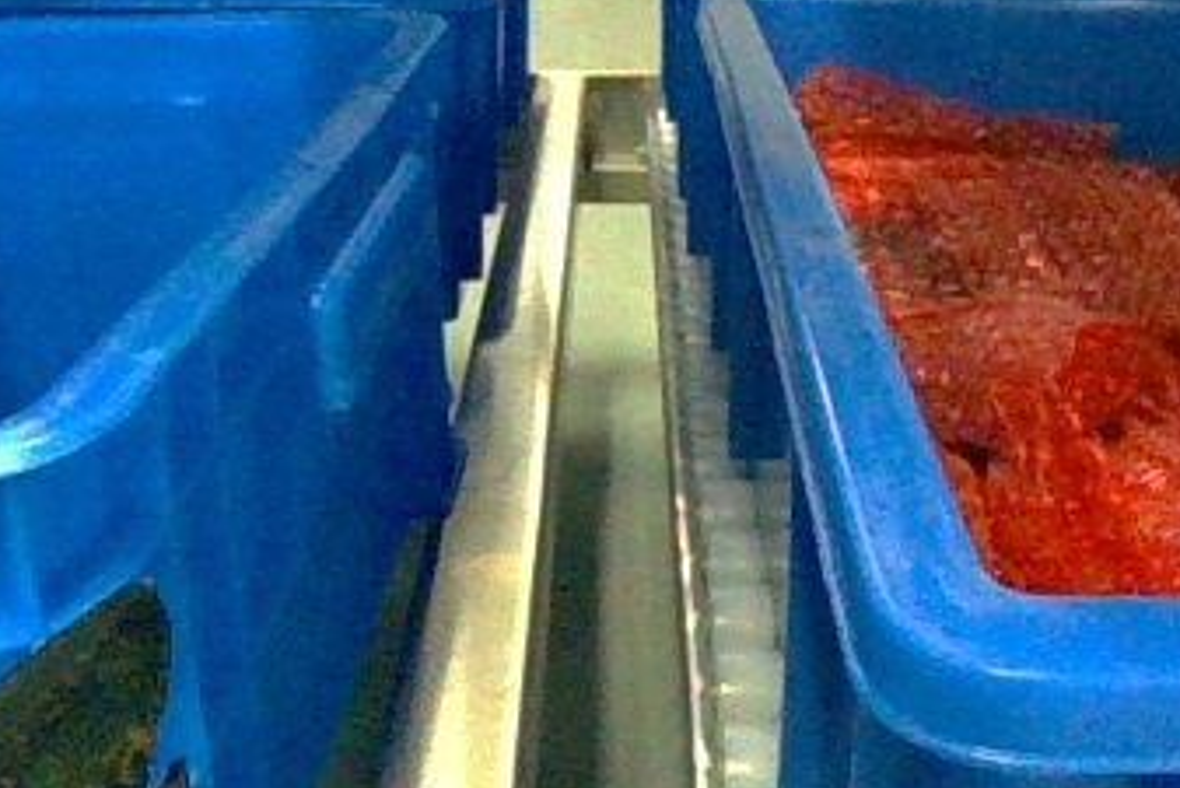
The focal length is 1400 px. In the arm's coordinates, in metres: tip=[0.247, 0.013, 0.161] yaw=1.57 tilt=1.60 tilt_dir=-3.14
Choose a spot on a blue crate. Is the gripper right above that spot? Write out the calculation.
Blue crate: at (1136, 674)
Going straight down, the gripper lands: below the picture
Gap right in the picture ≈ 0.053 m
Gap up in the picture ≈ 0.048 m
Picture right, in the arm's axes = (cos(yaw), sin(yaw)) = (cos(1.57), sin(1.57)) = (0.001, 1.000)
Picture up, in the arm's axes = (-sin(yaw), cos(yaw)) = (-1.000, 0.001)
Move = gap right × picture right + gap up × picture up = 0.053 × (0.001, 1.000) + 0.048 × (-1.000, 0.001) = (-0.048, 0.053) m
Goal = tip + move = (0.247, 0.013) + (-0.048, 0.053) = (0.199, 0.066) m
Distance to move = √((-0.048)² + 0.053²) = 0.072 m
Lined up (within 0.02 m)? 0.072 ≥ 0.02, so no
